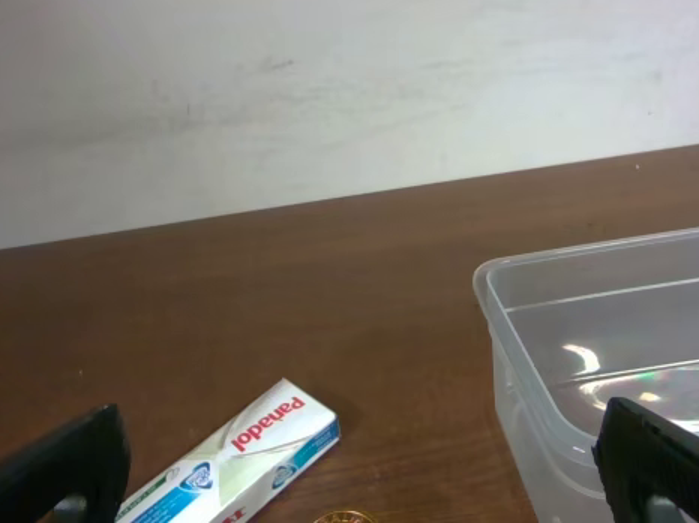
The box at (x=240, y=468) lies ahead of the gripper tips, along the gripper axis, by 10.9 cm.
Measured against the claw, the box at (x=240, y=468) lies left.
In the gripper's frame, the box at (x=240, y=468) sits relative to its pointing line, up or down, at 14.1 cm down.
